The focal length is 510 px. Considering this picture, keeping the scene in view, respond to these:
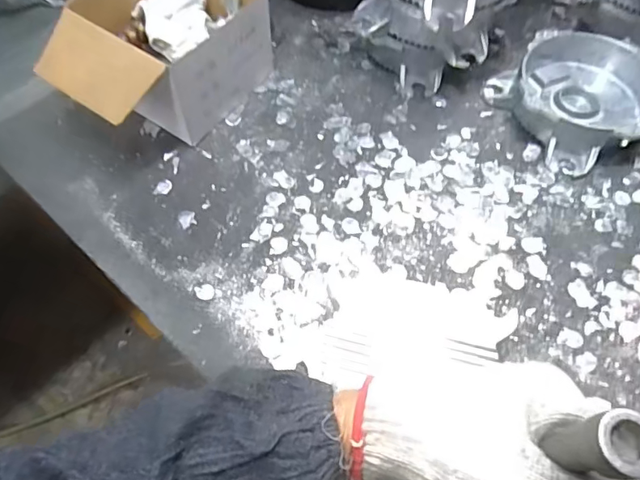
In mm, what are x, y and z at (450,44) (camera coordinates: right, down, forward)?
(123, -186, 490)

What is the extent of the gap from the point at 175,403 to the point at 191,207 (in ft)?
0.769

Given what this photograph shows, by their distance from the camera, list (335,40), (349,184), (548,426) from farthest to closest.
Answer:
(335,40) > (349,184) > (548,426)

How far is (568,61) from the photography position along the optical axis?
1.800 feet

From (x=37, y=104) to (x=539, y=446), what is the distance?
0.543 meters

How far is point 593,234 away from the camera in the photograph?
17.69 inches

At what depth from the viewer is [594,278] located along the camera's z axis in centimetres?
42.9

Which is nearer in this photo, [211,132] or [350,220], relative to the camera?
[350,220]

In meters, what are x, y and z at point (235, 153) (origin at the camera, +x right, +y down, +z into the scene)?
(-0.083, -0.085, 0.491)

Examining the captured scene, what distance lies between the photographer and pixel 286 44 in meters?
0.571

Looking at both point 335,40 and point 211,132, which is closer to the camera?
point 211,132

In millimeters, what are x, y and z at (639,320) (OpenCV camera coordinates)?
(249, 62, 411)

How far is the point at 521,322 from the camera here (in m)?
0.409

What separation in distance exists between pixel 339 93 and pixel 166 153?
0.190 metres

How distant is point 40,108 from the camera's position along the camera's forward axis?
0.516 metres

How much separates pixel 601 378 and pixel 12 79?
703 millimetres

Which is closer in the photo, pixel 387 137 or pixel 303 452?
pixel 303 452

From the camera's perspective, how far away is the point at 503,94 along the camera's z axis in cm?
52.5

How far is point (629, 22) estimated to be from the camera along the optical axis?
1.781ft

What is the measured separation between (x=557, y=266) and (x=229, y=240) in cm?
27.8

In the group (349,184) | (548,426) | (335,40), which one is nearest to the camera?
(548,426)

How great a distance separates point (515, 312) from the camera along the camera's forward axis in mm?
413

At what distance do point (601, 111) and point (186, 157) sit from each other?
16.08 inches
